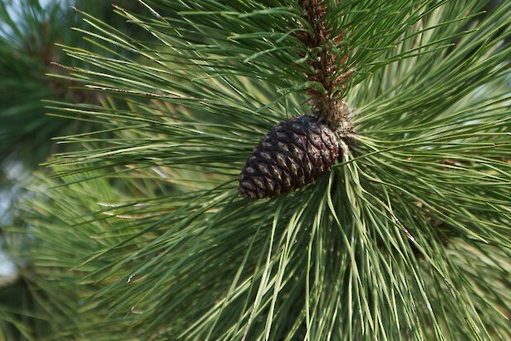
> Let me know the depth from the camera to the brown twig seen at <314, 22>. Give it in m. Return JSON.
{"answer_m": 0.713}
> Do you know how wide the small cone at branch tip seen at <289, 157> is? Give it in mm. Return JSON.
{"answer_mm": 36}
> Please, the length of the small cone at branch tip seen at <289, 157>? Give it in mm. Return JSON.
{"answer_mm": 60}
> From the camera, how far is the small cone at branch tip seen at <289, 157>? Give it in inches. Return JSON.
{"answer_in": 28.3}
